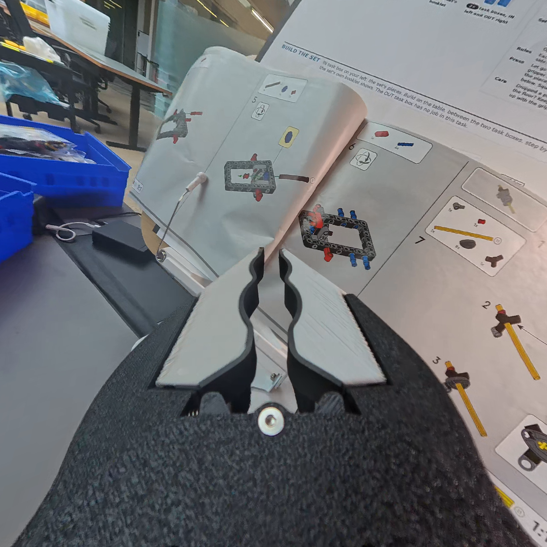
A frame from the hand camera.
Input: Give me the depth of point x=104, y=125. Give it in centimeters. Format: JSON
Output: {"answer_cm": 310.8}
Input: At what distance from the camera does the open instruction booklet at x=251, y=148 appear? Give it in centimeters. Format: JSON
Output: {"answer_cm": 21.6}
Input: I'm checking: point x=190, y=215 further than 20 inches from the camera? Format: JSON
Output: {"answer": false}
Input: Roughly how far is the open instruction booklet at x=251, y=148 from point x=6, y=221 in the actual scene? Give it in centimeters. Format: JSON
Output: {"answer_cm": 36.1}
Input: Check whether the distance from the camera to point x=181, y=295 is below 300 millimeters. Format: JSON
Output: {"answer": false}
